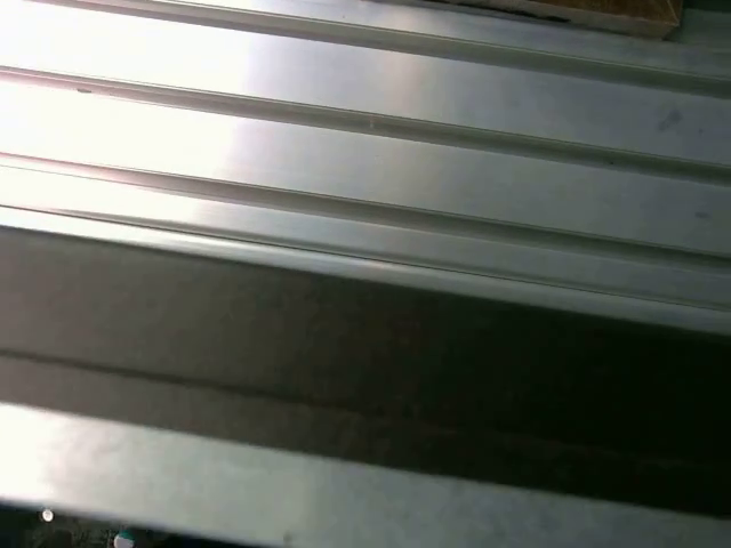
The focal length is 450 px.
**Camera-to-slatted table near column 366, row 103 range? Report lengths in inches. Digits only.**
8.0

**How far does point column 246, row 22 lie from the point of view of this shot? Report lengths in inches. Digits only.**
8.1

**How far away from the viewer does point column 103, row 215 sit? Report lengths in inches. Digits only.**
8.3

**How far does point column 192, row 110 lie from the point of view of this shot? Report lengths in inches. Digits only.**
8.1

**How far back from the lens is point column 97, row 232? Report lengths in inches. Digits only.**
8.2

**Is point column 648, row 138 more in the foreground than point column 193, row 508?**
no

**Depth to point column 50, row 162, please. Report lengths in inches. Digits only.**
8.3

